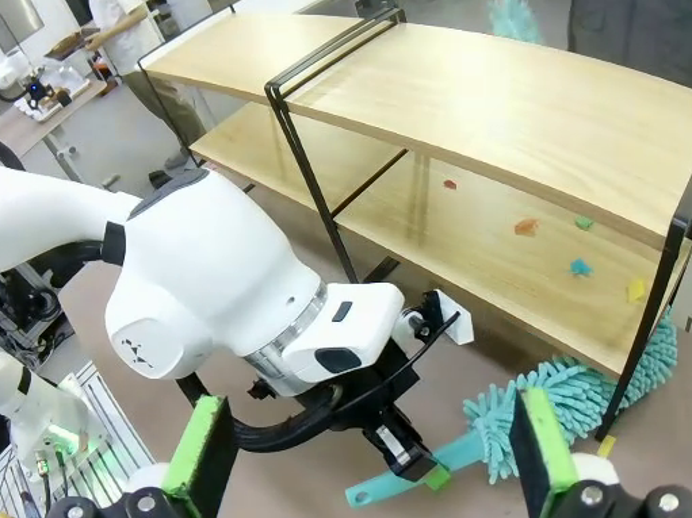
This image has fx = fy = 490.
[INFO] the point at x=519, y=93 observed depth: 39.1 cm
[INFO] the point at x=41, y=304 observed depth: 208.7 cm
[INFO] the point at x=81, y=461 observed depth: 81.6 cm
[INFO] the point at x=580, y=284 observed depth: 45.8 cm
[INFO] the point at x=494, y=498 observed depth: 48.5 cm
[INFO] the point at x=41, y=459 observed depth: 77.3 cm
